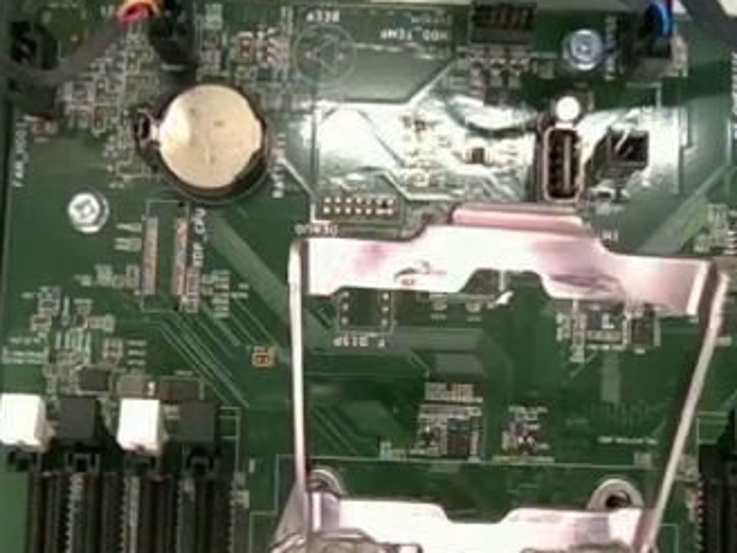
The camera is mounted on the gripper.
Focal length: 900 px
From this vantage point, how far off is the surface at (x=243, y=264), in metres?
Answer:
It's roughly 0.172 m from the lens.
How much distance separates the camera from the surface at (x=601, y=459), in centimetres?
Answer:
Depth: 16.4 cm.
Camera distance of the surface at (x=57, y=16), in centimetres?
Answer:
The camera is 18.1 cm from the surface at (x=57, y=16).
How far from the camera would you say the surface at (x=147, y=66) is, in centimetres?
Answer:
Somewhere near 17.9 cm.
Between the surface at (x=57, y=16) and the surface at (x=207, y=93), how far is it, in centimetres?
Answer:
Approximately 3.6 cm.
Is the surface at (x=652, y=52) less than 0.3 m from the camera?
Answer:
yes
